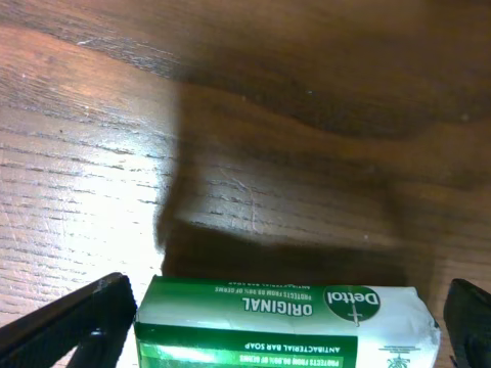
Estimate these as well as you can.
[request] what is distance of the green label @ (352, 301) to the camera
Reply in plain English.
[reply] 9.6 centimeters or so.
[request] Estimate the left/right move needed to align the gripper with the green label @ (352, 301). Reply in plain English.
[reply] 2.0 centimeters right.
